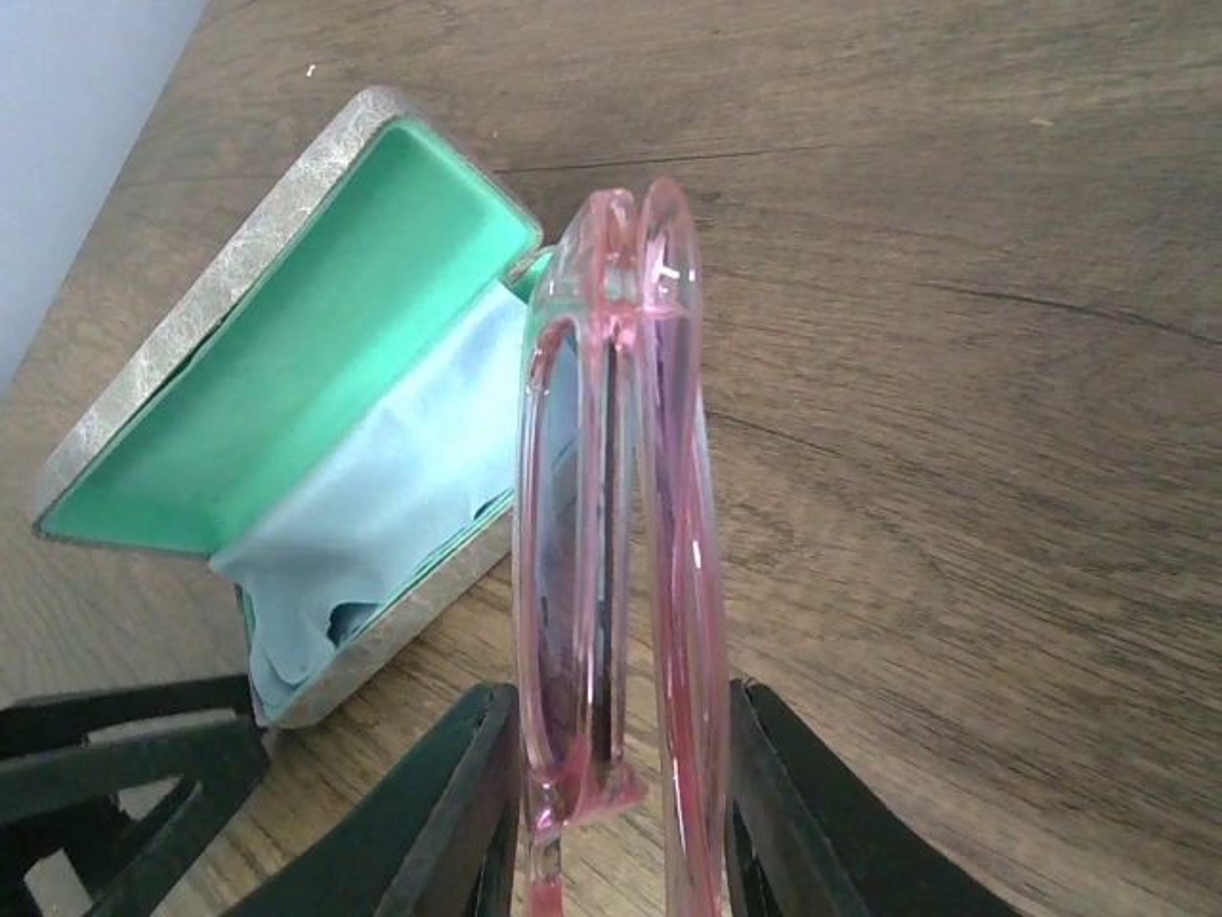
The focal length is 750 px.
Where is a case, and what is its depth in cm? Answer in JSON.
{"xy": [308, 430], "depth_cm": 23.2}
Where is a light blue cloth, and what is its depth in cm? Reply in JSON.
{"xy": [409, 478], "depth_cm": 22.9}
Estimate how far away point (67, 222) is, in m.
0.559
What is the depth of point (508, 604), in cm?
21.0
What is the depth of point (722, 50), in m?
0.235
